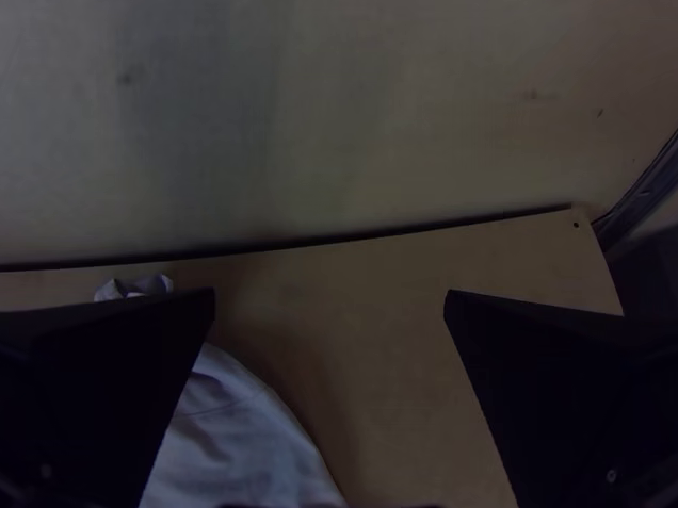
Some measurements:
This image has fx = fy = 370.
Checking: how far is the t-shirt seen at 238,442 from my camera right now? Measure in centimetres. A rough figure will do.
25 centimetres.
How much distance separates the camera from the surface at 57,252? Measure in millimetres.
317 millimetres.
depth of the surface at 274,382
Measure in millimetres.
273 millimetres.
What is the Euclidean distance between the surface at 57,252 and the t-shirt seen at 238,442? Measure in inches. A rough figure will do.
11 inches.
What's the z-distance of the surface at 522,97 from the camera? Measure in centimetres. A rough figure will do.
21 centimetres.
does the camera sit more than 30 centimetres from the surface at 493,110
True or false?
False.
